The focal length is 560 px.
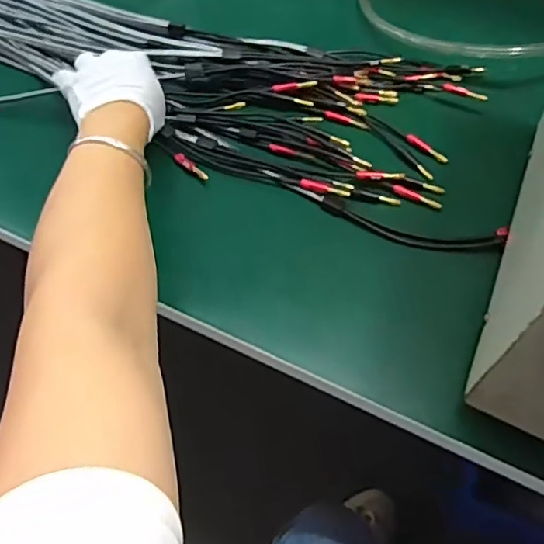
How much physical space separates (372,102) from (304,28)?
0.173 m

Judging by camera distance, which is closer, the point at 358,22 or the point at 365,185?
the point at 365,185

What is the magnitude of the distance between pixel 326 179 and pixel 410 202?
7.8cm

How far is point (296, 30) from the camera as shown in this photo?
65.5 centimetres

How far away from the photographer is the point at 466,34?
71.6 centimetres

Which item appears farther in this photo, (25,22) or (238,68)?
(25,22)

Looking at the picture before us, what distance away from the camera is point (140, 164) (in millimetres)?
394

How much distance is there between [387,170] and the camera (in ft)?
1.670

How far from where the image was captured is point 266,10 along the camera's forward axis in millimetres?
669

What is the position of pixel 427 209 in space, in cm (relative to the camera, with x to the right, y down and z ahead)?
(13.7, -5.8, 49.2)

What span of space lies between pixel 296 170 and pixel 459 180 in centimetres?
14.9

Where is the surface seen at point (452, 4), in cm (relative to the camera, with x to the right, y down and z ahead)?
(24.7, -36.7, 72.1)

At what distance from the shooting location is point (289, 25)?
65.9 centimetres

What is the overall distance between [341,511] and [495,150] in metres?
0.410

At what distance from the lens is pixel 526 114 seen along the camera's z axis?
1.736 feet

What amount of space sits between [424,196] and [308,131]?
0.124 meters

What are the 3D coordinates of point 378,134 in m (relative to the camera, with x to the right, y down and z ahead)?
(0.102, -0.134, 0.525)

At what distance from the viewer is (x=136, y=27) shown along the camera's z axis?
1.967 ft

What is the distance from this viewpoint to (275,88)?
0.539 m

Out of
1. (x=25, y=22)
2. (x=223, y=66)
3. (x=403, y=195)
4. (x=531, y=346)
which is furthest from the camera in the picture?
(x=25, y=22)

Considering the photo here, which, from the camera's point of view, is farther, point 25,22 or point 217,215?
point 25,22

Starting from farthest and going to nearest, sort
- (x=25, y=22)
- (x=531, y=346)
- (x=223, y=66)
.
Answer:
(x=25, y=22), (x=223, y=66), (x=531, y=346)
